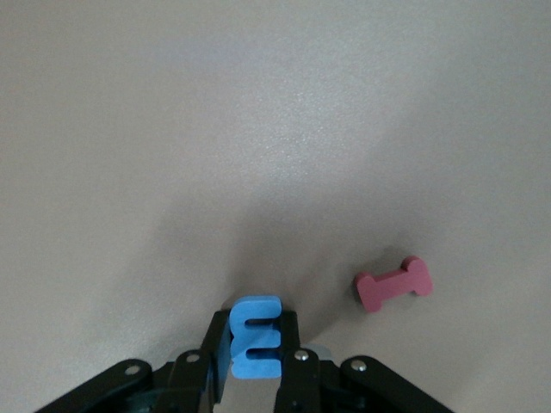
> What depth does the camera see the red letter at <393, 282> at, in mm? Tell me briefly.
The range from the camera to the red letter at <393, 282> is 145 mm.
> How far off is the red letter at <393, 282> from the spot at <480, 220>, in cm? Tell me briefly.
The Euclidean distance from the spot at <480, 220> to the red letter at <393, 282> measures 5 cm.
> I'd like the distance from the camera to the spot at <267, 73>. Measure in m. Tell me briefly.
The z-distance from the camera to the spot at <267, 73> is 0.15 m.
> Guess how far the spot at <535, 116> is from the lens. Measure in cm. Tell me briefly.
The camera is separated from the spot at <535, 116> by 15 cm.
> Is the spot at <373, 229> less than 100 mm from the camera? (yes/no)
no
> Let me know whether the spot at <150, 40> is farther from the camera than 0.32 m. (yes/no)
no
